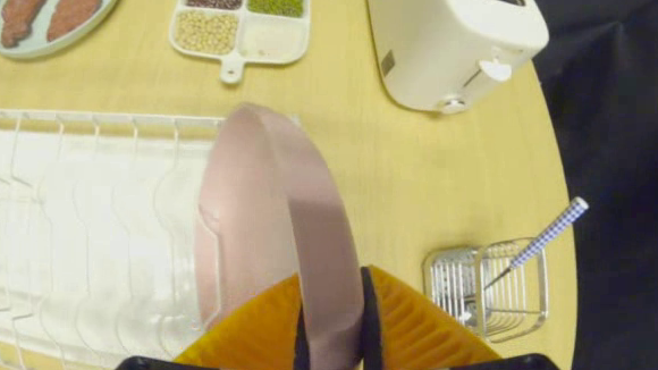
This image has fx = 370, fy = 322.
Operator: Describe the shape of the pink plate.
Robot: The pink plate is round with a raised rim.
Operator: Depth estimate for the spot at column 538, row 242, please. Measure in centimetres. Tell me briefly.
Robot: Estimated at 26.1 cm.
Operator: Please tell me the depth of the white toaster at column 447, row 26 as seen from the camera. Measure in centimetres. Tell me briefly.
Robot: Somewhere near 27.8 cm.
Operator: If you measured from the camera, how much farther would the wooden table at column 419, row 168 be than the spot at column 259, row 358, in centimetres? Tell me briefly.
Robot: The gap is 31.8 cm.
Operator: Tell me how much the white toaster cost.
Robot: Can't tell from the photo
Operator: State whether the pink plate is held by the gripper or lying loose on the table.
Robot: Held by the gripper
